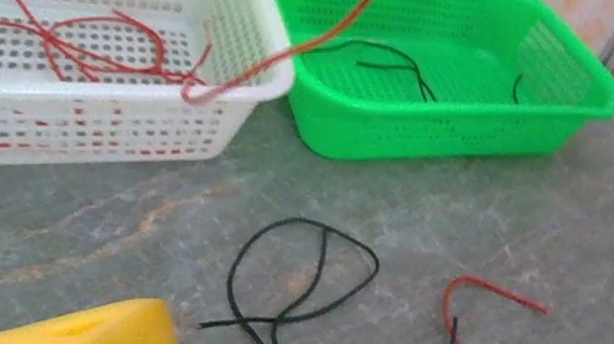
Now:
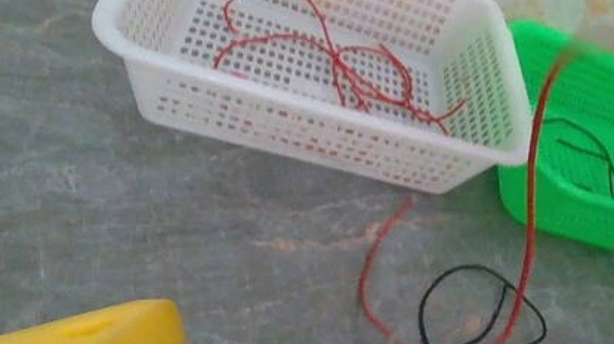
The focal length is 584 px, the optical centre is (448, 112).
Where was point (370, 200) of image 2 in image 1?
[139, 188]
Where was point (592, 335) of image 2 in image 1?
[434, 247]
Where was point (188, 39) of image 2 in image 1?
out of view
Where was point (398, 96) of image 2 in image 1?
[147, 64]
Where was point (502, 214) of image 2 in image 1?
[309, 156]
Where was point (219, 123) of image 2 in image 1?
out of view
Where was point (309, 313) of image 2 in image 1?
hidden
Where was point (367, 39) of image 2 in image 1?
[95, 8]
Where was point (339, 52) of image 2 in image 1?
[53, 29]
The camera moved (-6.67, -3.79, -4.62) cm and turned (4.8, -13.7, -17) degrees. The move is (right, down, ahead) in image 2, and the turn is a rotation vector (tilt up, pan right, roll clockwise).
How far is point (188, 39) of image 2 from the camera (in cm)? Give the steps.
Same point in image 1: out of view, so can't triangulate
Estimated depth ≈ 54.3 cm
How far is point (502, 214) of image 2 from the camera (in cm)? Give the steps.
Same point in image 1: (309, 156)
Lens distortion: small
With the camera's turn undone = (309, 156) rotated by (-4.8, 13.7, 17) degrees = (435, 182)
Parallax in x = 435 - 502 = -67 px
Pixels from centre = 435 - 448 = -13 px
Depth = (focal length · move right - pixels from centre · move ahead) / parallax = (584 · (-6.67) - (-13) · (-4.62)) / (-67) = (-3895.28 - 60.06) / (-67) = -3955.34 / (-67) = 59.0 cm
